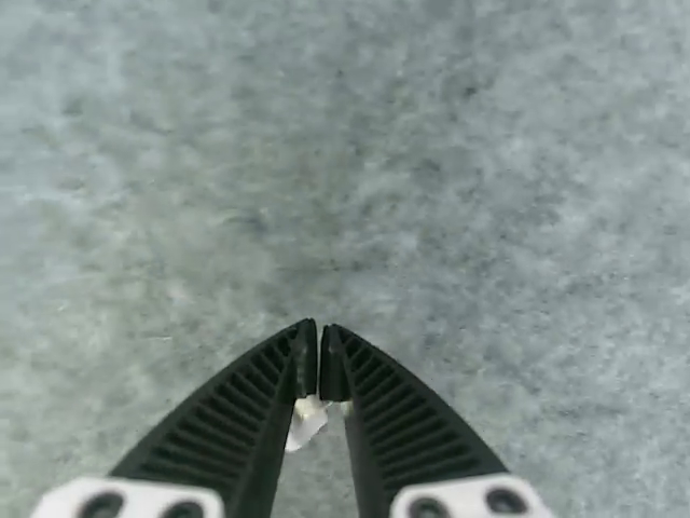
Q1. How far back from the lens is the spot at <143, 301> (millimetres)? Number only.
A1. 141

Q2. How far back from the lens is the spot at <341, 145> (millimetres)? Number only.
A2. 133

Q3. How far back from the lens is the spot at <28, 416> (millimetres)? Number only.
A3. 148

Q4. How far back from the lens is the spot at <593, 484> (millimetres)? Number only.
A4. 144

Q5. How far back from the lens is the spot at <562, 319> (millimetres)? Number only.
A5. 138

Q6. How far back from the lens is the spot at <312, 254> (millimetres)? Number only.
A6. 137

